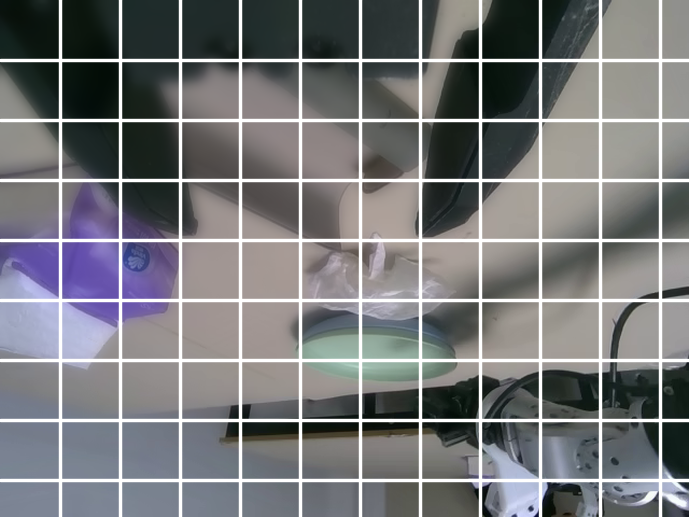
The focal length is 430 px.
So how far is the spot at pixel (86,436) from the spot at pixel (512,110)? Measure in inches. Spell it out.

Sixty-five inches.

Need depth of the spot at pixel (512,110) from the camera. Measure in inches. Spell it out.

Three inches.

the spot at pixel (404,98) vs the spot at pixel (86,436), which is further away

The spot at pixel (86,436).

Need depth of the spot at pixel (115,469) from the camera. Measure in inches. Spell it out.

Fifty-five inches.

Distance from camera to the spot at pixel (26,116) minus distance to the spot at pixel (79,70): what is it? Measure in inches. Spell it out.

Seven inches.

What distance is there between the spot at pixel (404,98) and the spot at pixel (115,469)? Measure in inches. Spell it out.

Sixty-four inches.

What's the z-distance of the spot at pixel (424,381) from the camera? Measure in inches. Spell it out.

Twenty-six inches.

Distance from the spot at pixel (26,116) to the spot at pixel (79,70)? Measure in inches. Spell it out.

Nine inches.

